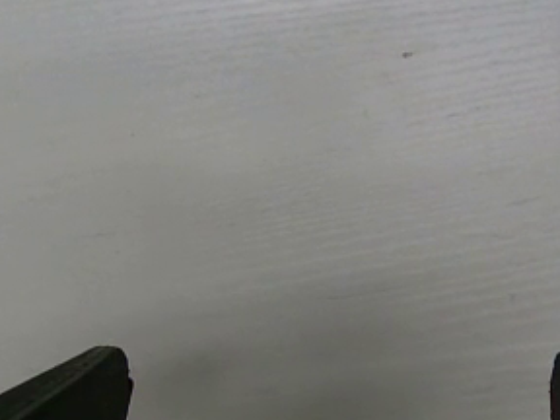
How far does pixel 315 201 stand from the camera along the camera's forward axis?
9.81 inches

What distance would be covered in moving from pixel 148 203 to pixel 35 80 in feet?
0.164

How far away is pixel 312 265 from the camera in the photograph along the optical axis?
25.2cm

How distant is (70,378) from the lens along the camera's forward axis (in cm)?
12.8

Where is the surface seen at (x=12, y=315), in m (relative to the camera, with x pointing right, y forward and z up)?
(-0.087, 0.258, -0.035)

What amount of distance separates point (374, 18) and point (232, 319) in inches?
4.21

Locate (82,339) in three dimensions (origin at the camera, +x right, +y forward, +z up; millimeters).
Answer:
(-65, 258, -43)

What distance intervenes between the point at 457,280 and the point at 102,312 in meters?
0.118

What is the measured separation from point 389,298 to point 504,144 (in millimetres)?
63

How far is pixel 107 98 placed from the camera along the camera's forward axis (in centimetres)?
24.8

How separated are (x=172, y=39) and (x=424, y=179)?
3.54 inches

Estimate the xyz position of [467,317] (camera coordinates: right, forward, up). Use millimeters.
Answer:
(63, 252, -36)

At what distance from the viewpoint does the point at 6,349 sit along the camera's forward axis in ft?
0.852

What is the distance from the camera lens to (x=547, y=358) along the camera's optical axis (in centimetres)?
25.2

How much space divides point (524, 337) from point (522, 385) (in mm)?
18

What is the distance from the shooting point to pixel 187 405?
26.0 cm

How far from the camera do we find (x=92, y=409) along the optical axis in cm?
13.6

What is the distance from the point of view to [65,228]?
254 millimetres
